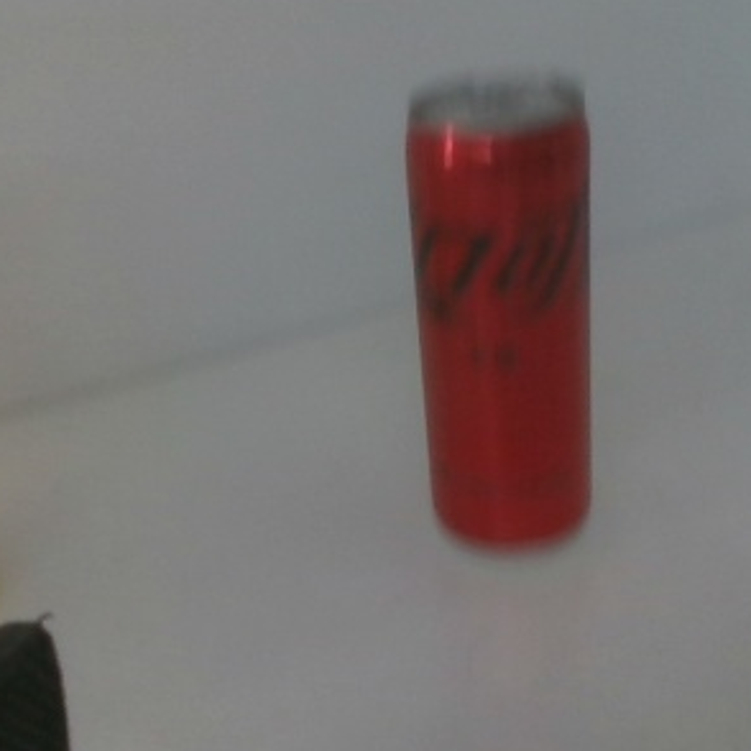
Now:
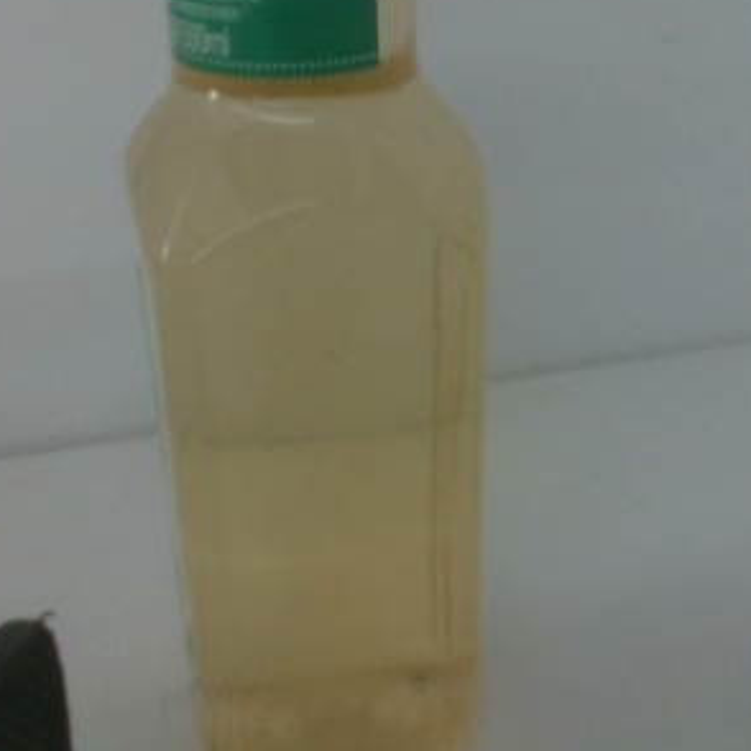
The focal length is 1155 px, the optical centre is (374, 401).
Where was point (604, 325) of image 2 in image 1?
[133, 325]
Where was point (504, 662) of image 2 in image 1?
[34, 549]
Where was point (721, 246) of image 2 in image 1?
[208, 257]
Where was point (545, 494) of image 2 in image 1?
[87, 446]
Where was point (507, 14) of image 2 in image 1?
out of view
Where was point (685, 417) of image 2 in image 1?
[201, 383]
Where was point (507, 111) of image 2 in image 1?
[14, 176]
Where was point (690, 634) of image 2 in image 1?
[169, 512]
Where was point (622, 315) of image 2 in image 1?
[146, 316]
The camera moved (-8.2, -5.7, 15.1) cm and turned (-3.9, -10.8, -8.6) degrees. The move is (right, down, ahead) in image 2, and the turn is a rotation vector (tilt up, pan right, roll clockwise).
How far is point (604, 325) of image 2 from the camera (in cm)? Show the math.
Match in image 1: (133, 325)
Lens distortion: small
Corrected for the turn = (133, 325) rotated by (3.9, 10.8, 8.6) degrees = (372, 229)
Disparity in x = 372 - 604 = -232 px
Pixels from centre = 372 - 374 = -2 px
Depth = (focal length · move right - pixels from centre · move ahead) / disparity = (1155 · (-8.2) - (-2) · 15.1) / (-232) = (-9471 - (-30.2)) / (-232) = -9440.8 / (-232) = 40.7 cm
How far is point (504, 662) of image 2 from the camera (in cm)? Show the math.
Match in image 1: (34, 549)
Lens distortion: small
Corrected for the turn = (34, 549) rotated by (3.9, 10.8, 8.6) degrees = (250, 431)
Disparity in x = 250 - 504 = -254 px
Pixels from centre = 250 - 374 = -124 px
Depth = (focal length · move right - pixels from centre · move ahead) / disparity = (1155 · (-8.2) - (-124) · 15.1) / (-254) = (-9471 - (-1872.4)) / (-254) = -7598.6 / (-254) = 29.9 cm
